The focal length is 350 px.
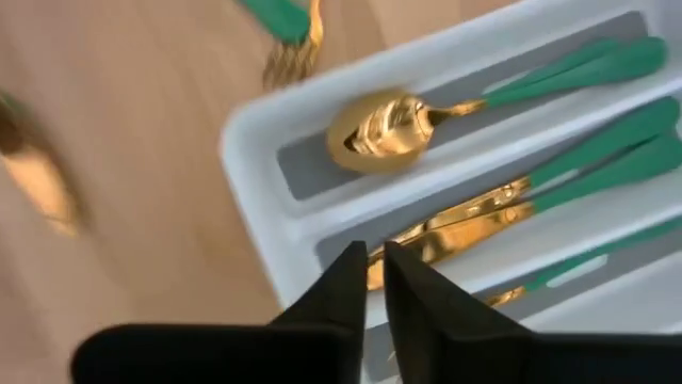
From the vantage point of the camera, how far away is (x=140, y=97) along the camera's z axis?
0.18 metres

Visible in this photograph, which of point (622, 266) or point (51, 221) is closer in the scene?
point (51, 221)

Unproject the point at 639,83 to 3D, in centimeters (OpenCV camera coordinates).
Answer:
(15.9, -5.8, 18.2)

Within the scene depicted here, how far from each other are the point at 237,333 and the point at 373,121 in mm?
136

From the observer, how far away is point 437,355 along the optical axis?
0.203ft

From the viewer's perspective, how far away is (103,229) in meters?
0.19

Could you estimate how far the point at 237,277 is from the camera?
196mm

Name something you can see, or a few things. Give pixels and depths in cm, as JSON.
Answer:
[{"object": "silverware", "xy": [389, 126], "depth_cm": 16.3}, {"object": "tray", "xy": [250, 149], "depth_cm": 15.9}]

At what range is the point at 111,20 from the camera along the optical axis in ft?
0.59

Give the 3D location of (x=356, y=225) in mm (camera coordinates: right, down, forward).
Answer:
(8, 18, 196)

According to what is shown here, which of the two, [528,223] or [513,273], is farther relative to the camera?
[528,223]

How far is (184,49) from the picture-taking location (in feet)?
0.61

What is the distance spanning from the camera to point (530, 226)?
0.20m

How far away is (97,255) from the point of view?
0.617 feet

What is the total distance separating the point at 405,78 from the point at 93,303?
0.21 m

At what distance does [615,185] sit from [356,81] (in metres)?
0.17

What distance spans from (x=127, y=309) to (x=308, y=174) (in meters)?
0.13
